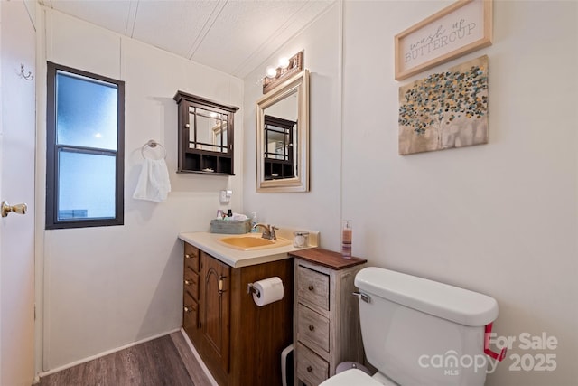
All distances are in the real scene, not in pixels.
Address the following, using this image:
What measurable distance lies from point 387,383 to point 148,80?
2574 millimetres

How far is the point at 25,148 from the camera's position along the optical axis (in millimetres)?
1281

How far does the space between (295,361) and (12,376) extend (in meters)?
1.34

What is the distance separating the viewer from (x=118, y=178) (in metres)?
1.86

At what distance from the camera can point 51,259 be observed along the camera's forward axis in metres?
1.62

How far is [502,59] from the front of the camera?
0.91m

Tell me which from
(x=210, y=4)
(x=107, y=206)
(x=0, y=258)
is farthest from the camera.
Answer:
(x=107, y=206)

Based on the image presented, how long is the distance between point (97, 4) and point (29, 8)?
378mm

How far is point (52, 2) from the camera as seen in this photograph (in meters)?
1.56

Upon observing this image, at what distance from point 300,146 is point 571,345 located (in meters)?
1.54

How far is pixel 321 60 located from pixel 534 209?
4.67 feet

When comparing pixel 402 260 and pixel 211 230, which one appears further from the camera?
pixel 211 230

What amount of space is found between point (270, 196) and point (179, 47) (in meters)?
1.49

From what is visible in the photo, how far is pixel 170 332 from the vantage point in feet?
6.90

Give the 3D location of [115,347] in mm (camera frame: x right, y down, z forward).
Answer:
(-1373, 1219, 1869)

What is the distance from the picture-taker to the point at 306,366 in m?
1.33

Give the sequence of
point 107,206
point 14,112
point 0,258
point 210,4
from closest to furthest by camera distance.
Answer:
point 0,258 → point 14,112 → point 210,4 → point 107,206

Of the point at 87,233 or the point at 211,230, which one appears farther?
the point at 211,230

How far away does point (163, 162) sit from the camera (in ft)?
6.51

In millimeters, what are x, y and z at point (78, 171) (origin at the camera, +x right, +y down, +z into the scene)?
(-1550, -159, 1740)

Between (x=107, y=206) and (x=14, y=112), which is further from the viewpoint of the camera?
(x=107, y=206)

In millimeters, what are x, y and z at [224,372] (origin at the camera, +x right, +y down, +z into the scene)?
(-388, 1079, 1421)

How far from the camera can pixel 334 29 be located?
1554 mm
